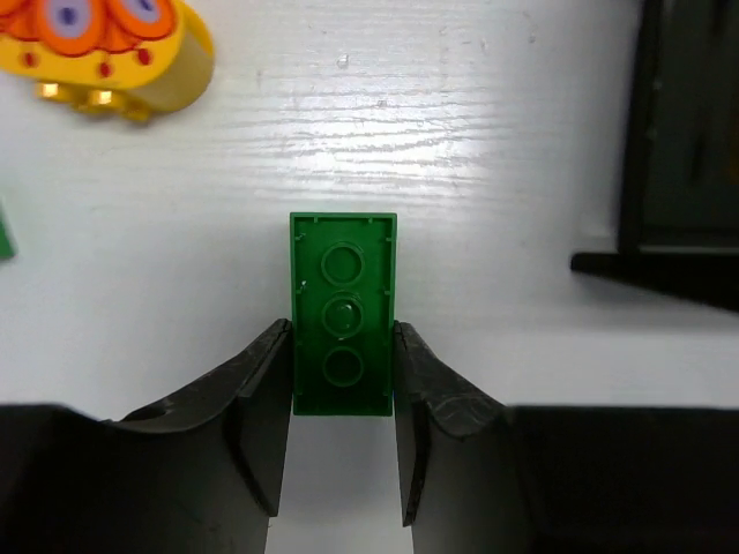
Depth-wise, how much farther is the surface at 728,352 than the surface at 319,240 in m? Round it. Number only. 0.04
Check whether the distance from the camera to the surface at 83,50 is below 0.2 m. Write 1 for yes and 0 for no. 1
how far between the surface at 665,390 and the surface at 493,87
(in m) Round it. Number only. 0.14
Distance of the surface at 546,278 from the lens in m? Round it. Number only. 0.17
